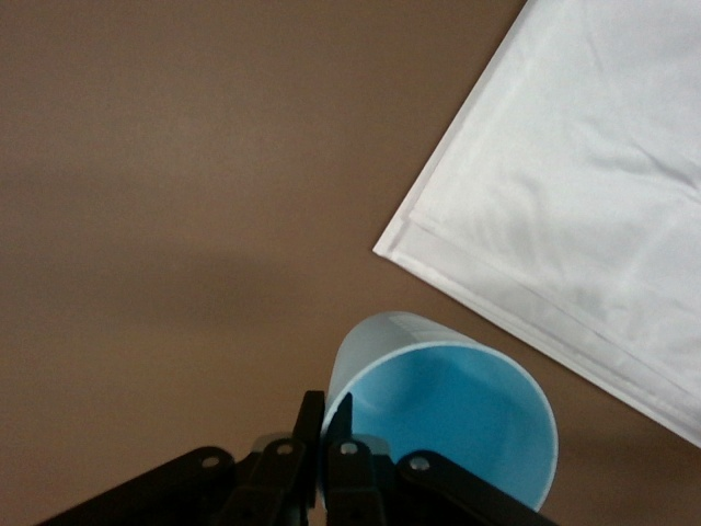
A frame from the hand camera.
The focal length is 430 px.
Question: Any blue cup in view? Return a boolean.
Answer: true

